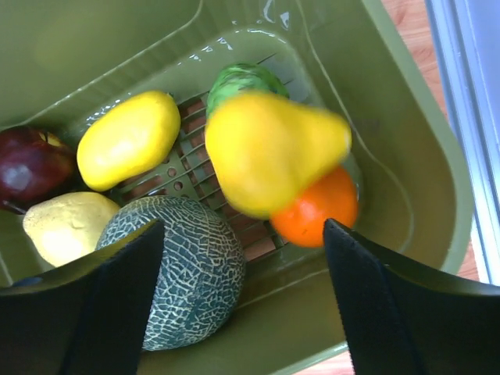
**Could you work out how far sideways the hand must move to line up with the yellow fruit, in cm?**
10.3 to the left

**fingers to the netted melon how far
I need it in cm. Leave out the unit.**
7.2

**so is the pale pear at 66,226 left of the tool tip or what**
yes

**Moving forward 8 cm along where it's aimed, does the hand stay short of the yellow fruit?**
yes

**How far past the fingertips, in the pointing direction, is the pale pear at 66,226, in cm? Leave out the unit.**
5.9

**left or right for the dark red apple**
left

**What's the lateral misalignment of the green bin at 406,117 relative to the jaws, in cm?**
8.9 to the right

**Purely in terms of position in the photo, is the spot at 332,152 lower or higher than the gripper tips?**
higher

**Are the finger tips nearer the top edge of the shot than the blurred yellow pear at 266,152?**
no

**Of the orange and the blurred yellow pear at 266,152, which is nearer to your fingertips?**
blurred yellow pear

